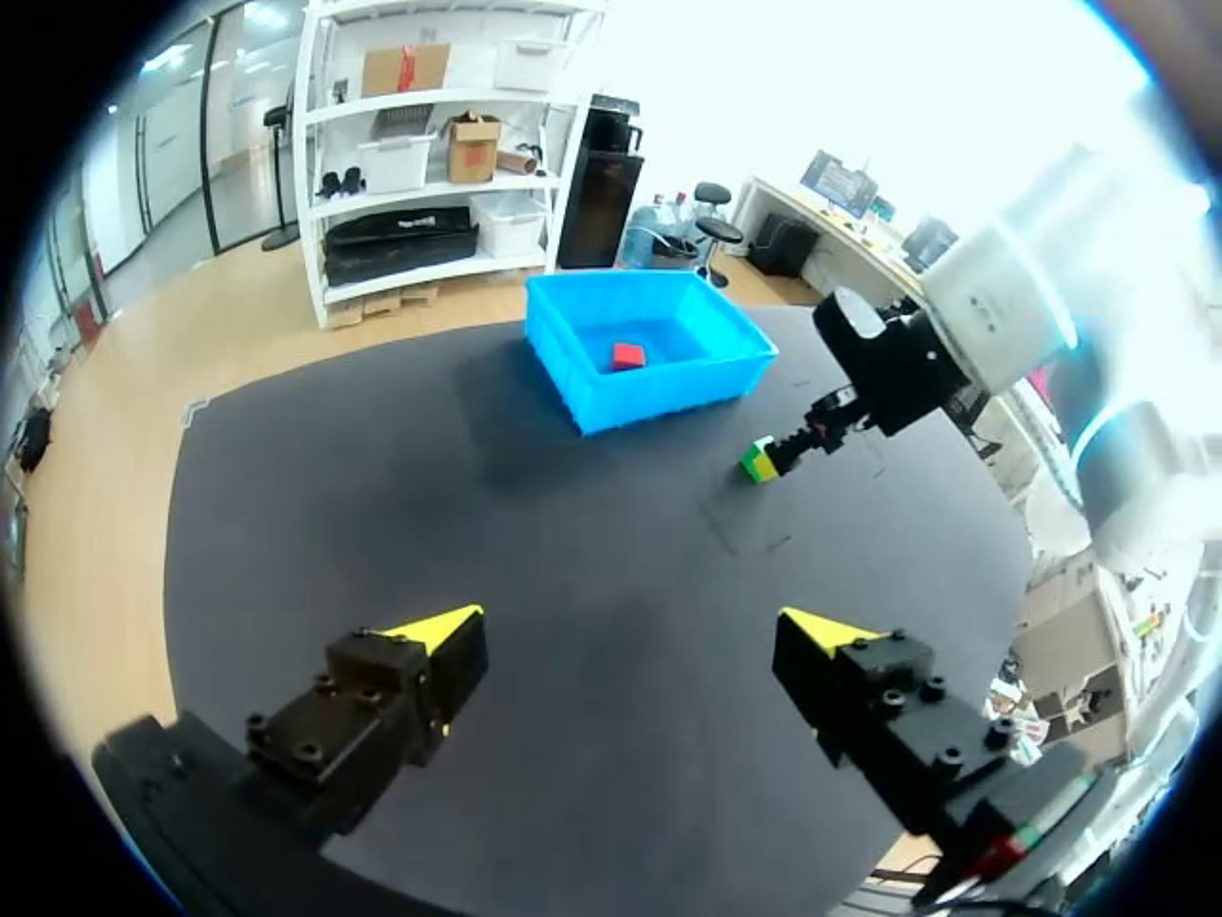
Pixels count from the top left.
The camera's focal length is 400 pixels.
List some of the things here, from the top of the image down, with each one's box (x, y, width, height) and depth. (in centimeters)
- cardboard box: [449, 111, 53, 72], 109.4 cm
- computer monitor: [802, 151, 76, 67], 200.0 cm
- white metal shelf: [309, 174, 250, 46], 98.9 cm
- white plastic bin: [470, 193, 76, 65], 147.9 cm
- black bag: [325, 206, 152, 79], 123.2 cm
- black bag: [747, 214, 70, 63], 247.5 cm
- black stool: [695, 216, 48, 72], 201.4 cm
- computer monitor: [901, 218, 58, 55], 173.5 cm
- white metal shelf: [323, 248, 223, 58], 155.2 cm
- blue plastic bin: [525, 271, 252, 165], 48.3 cm
- red block: [613, 342, 32, 29], 38.2 cm

